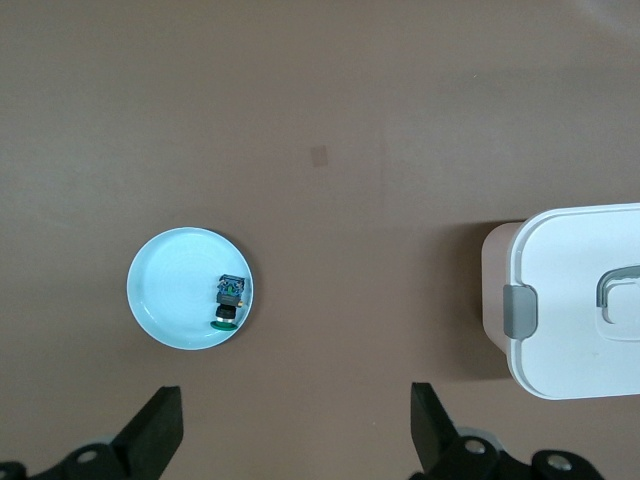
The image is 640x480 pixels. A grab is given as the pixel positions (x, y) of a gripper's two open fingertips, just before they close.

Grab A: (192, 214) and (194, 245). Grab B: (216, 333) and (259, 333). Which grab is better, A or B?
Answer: A

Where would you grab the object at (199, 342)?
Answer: [[210, 311], [233, 341]]

